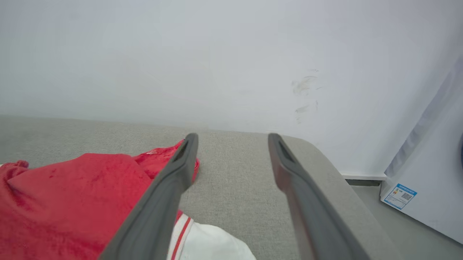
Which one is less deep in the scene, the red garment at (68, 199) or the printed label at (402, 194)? I'd say the red garment.
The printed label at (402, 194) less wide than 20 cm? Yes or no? Yes
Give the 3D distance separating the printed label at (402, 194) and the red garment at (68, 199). roughly 1031 mm
